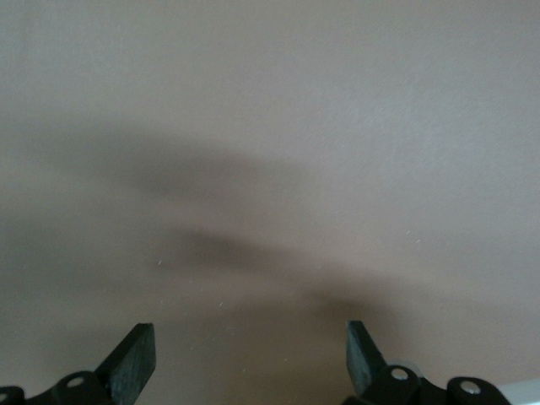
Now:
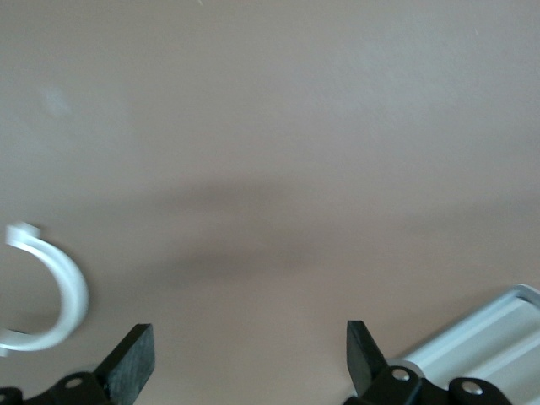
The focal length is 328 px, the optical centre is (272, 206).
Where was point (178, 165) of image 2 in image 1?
[78, 93]
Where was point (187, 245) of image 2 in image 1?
[48, 218]
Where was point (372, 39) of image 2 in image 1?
[445, 36]
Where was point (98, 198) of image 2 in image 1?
out of view
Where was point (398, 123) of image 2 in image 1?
[425, 177]
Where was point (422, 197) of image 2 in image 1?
[410, 293]
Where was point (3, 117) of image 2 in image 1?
out of view
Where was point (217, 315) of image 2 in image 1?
[54, 333]
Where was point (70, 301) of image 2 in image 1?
out of view
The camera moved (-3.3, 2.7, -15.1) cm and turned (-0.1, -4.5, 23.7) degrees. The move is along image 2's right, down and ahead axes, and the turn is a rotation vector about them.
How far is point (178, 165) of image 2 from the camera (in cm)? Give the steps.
Same point in image 1: (78, 93)
Lens distortion: small
Without the rotation = (78, 93) rotated by (0.1, 4.5, -23.7) degrees = (83, 176)
Shift in x = 83 - 178 = -95 px
Pixels from centre = 83 - 272 = -189 px
Depth = (focal length * move right - pixels from centre * move ahead) / shift = (328 * (-3.3) - (-189) * (-15.1)) / (-95) = (-1082.4 - 2853.9) / (-95) = -3936.3 / (-95) = 41.4 cm
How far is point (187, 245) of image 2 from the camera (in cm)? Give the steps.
Same point in image 1: (48, 218)
Lens distortion: small
Without the rotation = (48, 218) rotated by (0.1, 4.5, -23.7) degrees = (105, 297)
Shift in x = 105 - 187 = -82 px
Pixels from centre = 105 - 272 = -167 px
Depth = (focal length * move right - pixels from centre * move ahead) / shift = (328 * (-3.3) - (-167) * (-15.1)) / (-82) = (-1082.4 - 2521.7) / (-82) = -3604.1 / (-82) = 44.0 cm
